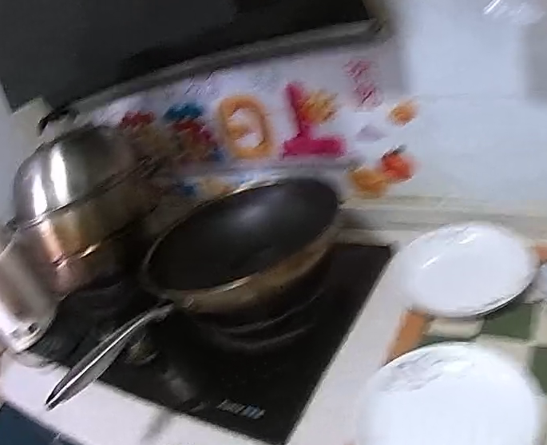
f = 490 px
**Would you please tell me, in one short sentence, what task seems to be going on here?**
It may be a kitchen task such as cooking or tidying up, though no clear action is visible.

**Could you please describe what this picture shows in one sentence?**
A slightly blurry view of a kitchen counter shows a dark wok and a stacked metal pot on a black hob, with white plates to the right and colourful decorations on the wall behind.

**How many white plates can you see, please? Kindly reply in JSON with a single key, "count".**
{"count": 2}

**Camera distance of the spot at (388, 290)? No need to be exact.**
71 cm

**Give me the depth of the dark wok @ (240, 245). No need to be exact.**
81 cm

**How far away does the black hob @ (248, 349) sit from the point where this was shot? No need to be exact.**
70 cm

